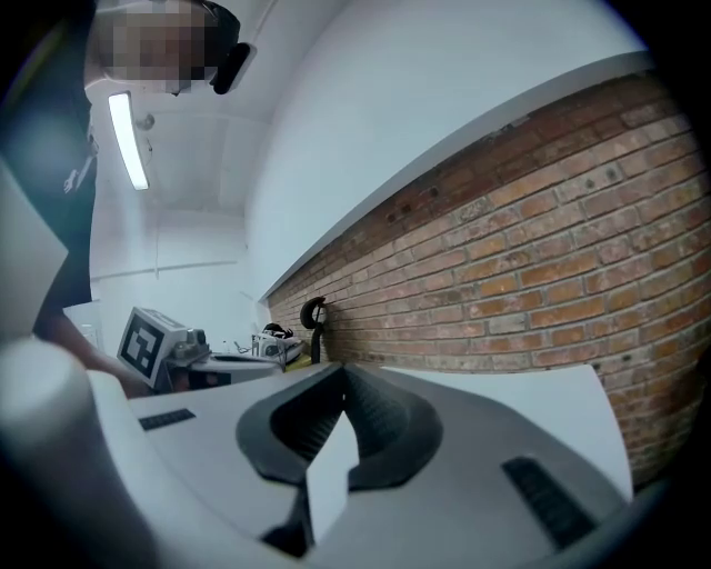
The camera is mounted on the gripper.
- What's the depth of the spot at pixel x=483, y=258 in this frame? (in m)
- 0.410 m
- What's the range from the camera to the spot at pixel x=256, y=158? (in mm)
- 1572 mm
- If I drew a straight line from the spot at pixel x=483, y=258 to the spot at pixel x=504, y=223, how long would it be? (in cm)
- 11.3 cm
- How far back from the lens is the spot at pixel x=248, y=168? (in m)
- 1.661 m
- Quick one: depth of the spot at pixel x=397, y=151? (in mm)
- 418 mm
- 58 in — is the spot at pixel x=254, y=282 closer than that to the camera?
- no
